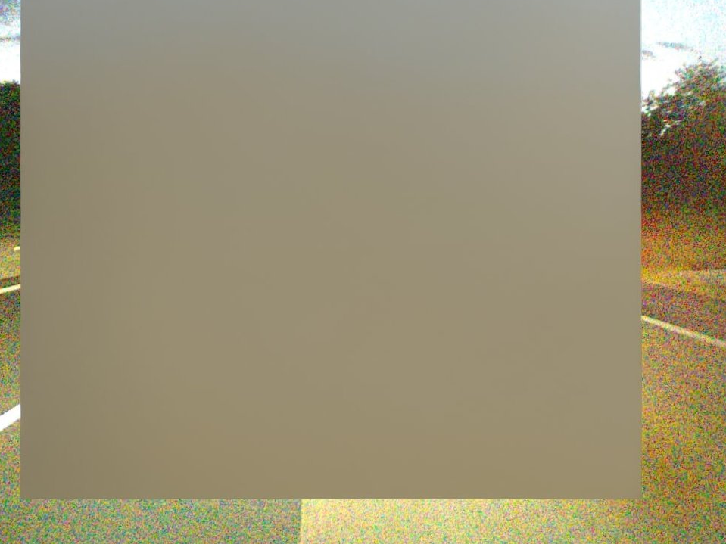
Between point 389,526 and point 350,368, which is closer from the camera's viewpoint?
point 389,526

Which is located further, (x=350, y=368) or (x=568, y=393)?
(x=350, y=368)

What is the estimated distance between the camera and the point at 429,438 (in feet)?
28.1

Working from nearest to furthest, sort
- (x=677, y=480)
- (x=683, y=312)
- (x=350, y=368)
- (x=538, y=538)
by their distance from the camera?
(x=538, y=538), (x=677, y=480), (x=350, y=368), (x=683, y=312)

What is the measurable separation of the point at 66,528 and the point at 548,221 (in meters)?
11.2

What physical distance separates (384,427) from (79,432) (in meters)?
2.19

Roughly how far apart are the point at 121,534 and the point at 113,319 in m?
11.9

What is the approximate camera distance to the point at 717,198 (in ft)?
156

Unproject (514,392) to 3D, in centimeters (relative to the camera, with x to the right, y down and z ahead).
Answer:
(133, 101, 1083)

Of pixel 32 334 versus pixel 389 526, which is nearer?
pixel 389 526

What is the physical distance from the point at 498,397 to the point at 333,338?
16.2 feet

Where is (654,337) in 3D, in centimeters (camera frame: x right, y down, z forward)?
(374, 80, 1579)

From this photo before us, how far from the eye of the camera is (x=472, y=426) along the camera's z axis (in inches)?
360

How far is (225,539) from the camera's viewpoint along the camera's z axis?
5.82 metres

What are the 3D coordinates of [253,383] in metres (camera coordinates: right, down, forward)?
(-0.99, 0.96, 11.04)

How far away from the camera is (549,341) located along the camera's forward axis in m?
15.2

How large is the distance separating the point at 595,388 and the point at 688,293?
14628mm

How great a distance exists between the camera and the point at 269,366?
40.6 feet

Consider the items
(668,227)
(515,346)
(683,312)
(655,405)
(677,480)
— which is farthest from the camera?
(668,227)

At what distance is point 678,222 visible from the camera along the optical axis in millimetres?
43845

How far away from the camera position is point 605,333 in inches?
647

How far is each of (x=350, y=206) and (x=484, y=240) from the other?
5492 cm

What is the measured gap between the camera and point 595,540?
19.5ft
